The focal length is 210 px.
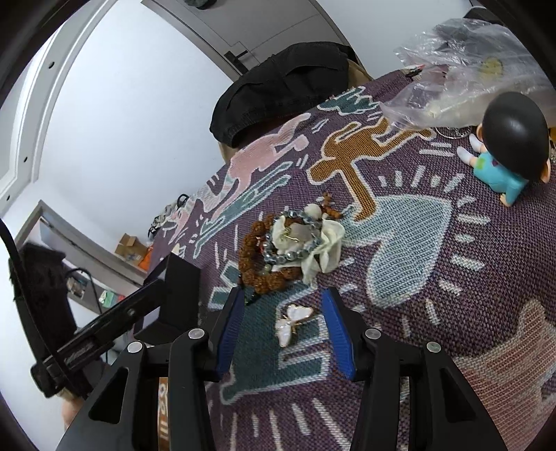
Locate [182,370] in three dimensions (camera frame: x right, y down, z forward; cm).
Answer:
(-3.4, 4.5, 5.7)

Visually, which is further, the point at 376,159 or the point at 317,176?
the point at 317,176

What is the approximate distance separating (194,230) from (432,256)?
0.43 m

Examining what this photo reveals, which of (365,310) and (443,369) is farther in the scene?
(365,310)

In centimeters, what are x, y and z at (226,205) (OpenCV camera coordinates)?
(-10.5, -6.4, 39.5)

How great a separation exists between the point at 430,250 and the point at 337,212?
10.2 cm

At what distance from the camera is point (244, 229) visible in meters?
0.31

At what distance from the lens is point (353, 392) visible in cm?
11.0

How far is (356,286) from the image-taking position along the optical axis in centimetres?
16.0

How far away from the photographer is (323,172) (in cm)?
26.5

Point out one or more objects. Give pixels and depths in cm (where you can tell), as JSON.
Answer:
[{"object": "clear plastic bag", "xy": [462, 59]}, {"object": "white butterfly brooch", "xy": [290, 324], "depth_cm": 17.0}, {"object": "patterned counter cloth", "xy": [434, 295], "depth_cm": 11.6}, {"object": "small figurine", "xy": [505, 149]}]

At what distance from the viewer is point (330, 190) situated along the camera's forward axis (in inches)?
9.42

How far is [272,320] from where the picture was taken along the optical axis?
19.1cm

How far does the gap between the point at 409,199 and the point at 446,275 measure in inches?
3.08

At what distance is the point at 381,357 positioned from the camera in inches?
2.46

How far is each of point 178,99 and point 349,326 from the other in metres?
1.79

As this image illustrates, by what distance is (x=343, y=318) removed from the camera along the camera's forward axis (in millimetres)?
89
